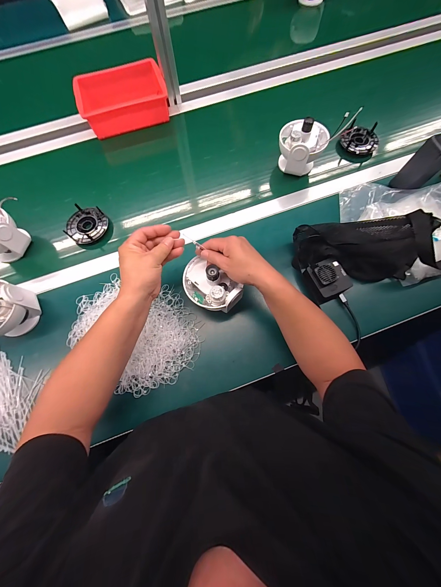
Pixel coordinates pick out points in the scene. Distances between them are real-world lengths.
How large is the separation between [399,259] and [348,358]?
262 millimetres

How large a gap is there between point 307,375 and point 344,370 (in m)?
0.072

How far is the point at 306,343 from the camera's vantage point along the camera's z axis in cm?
36.9

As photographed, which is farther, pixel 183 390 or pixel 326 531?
pixel 183 390

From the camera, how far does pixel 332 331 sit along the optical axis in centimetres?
34.8

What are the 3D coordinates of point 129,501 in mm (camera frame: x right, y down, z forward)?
(-92, 210, 221)

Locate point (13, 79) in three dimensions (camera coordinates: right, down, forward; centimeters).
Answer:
(-90.0, -93.3, 95.5)

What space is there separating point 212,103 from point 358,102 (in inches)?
18.31

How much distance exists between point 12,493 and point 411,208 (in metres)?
0.786

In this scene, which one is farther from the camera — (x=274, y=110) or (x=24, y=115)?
(x=24, y=115)

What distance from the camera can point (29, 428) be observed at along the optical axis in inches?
11.45

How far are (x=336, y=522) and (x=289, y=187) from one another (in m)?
0.643

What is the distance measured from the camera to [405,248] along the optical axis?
43.0cm

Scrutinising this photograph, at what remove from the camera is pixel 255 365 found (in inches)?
17.91

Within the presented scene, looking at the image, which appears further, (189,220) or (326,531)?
(189,220)

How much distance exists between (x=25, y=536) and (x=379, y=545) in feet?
0.941

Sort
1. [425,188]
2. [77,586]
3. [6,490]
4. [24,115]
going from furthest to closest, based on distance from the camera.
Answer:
[24,115], [425,188], [6,490], [77,586]

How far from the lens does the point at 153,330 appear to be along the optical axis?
17.63 inches

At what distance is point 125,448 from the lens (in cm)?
33.2

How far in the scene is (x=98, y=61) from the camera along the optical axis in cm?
92.1

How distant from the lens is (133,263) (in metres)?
0.344

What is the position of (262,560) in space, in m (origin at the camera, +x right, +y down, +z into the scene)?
(0.030, 0.189, 0.155)

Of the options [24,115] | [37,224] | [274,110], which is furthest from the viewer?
[24,115]
